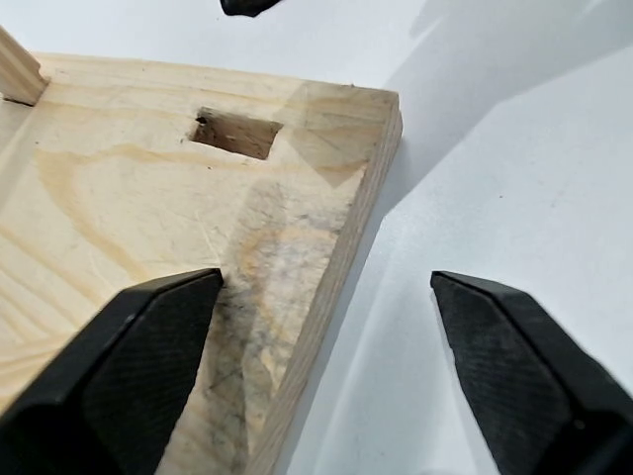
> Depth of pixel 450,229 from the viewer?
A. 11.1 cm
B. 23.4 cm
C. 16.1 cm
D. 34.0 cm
A
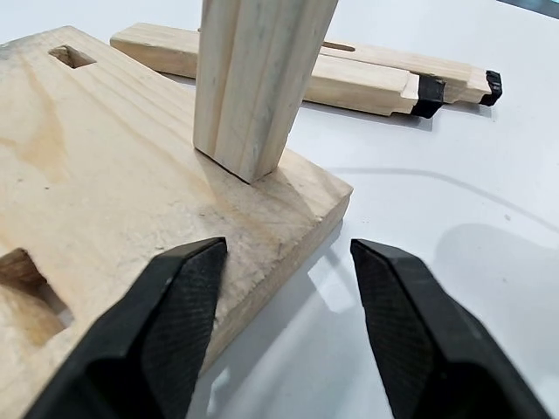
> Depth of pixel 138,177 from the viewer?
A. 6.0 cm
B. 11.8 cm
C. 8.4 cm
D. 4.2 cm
B
